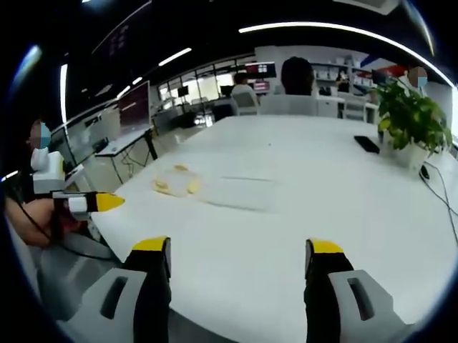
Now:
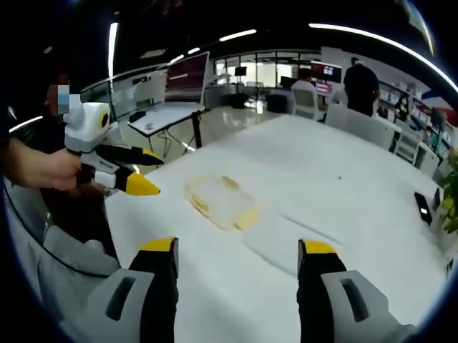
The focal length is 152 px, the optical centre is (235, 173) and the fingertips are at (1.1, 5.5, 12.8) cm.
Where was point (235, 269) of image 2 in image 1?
[192, 216]
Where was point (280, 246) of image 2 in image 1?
[225, 194]
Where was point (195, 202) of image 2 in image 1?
[157, 186]
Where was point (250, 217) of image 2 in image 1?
[199, 184]
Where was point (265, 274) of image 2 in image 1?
[215, 212]
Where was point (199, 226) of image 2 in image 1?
[162, 200]
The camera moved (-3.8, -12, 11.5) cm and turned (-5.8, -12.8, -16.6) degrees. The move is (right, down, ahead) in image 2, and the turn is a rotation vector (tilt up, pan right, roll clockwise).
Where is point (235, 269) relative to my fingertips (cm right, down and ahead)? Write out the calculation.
In image 1: (192, 216)
Lens distortion: too large to triangulate
Depth by eye ≈ 21.9 cm
Right of the camera ≈ 0.0 cm
Down from the camera ≈ 16.0 cm
From the fingertips = (right, down, depth) − fingertips = (0.0, 16.0, 21.9) − (1.1, 5.5, 12.8) = (-1.1, 10.5, 9.1) cm
Between the fingers? no
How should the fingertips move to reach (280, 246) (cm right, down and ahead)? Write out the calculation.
In image 1: (225, 194)
Lens distortion: too large to triangulate
Depth by eye ≈ 24.9 cm
Right of the camera ≈ 8.5 cm
Down from the camera ≈ 13.5 cm
From the fingertips = (right, down, depth) − fingertips = (8.5, 13.5, 24.9) − (1.1, 5.5, 12.8) = (7.4, 8.0, 12.1) cm
Between the fingers? no
